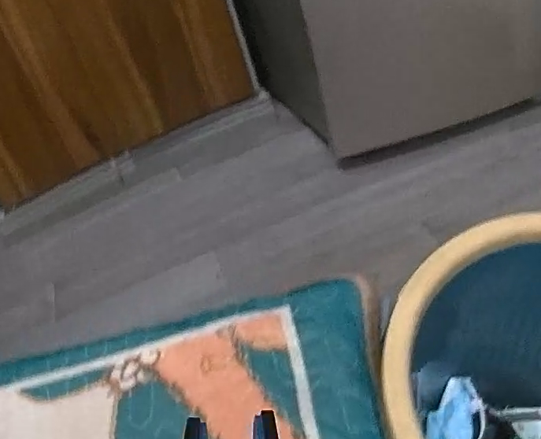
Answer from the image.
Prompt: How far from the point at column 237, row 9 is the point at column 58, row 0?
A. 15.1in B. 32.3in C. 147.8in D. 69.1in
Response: A.

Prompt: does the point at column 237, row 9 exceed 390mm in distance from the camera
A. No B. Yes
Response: B.

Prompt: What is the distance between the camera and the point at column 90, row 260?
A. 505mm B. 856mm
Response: B.

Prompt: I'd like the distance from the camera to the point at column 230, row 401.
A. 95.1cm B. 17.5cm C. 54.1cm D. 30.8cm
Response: D.

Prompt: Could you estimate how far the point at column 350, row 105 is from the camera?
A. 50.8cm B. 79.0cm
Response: B.

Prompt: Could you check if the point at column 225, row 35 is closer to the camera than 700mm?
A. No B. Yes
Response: A.

